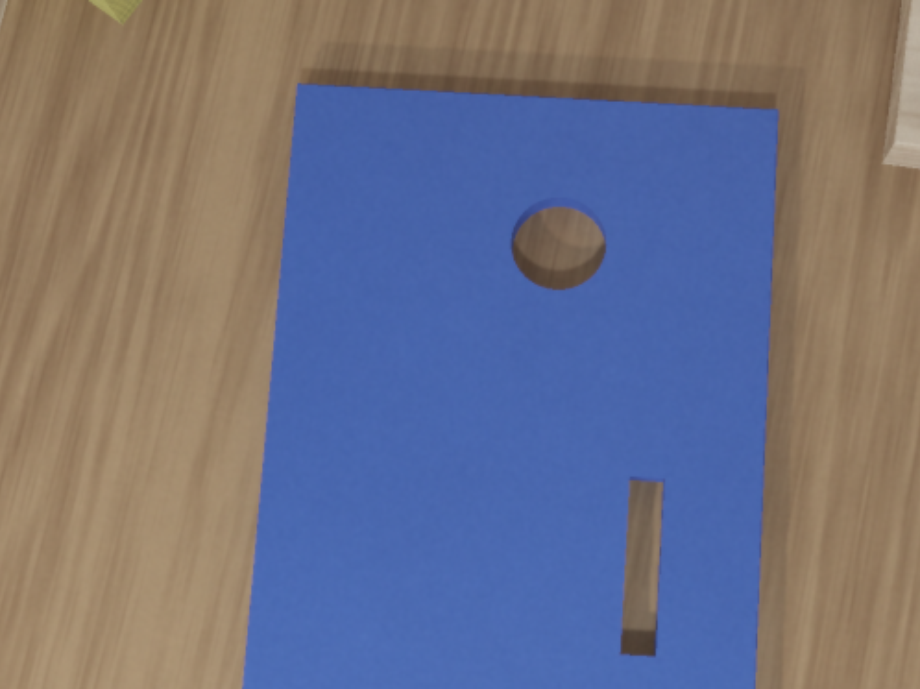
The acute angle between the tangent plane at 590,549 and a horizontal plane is 0 deg.
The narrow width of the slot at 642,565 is 1.0 cm.
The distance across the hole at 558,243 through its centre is 2.8 cm.
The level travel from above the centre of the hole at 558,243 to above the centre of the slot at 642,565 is 9.8 cm.
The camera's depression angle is 77 deg.
